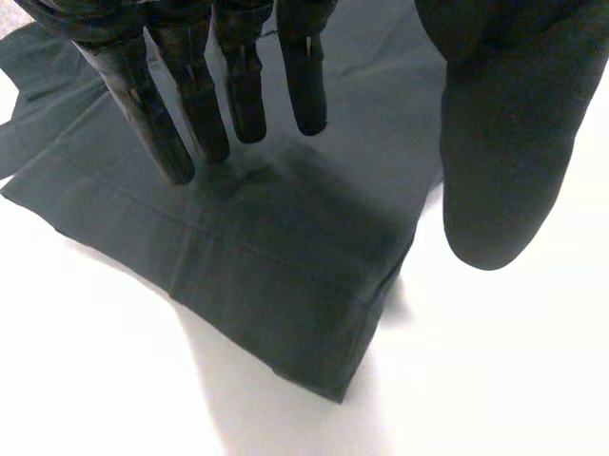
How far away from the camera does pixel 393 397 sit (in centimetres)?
18.8

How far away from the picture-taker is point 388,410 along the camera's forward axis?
0.186 metres

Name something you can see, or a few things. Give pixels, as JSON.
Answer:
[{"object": "cloth", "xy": [286, 275]}]

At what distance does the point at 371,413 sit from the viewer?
18.7cm

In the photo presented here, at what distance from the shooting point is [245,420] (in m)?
0.198
